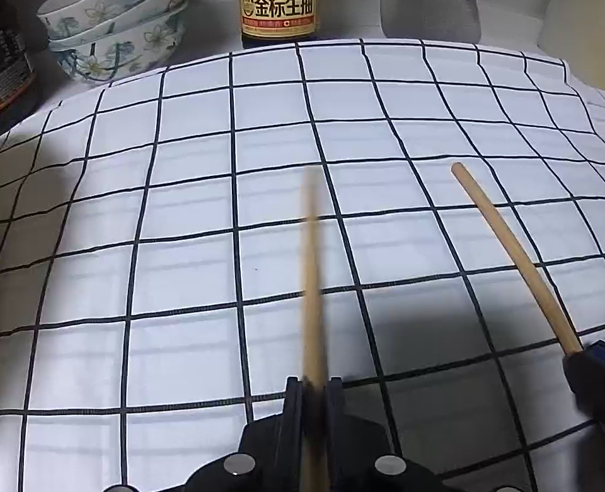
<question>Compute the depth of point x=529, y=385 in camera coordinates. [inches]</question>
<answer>I'd say 4.9 inches.</answer>
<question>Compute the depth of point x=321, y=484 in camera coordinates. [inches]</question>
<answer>I'd say 4.0 inches.</answer>
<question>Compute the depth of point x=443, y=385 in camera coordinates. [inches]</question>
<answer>I'd say 5.0 inches.</answer>
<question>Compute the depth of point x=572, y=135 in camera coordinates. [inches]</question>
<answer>I'd say 9.3 inches.</answer>
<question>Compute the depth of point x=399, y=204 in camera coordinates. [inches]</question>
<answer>I'd say 7.2 inches.</answer>
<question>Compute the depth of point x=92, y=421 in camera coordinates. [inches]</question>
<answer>I'd say 4.6 inches.</answer>
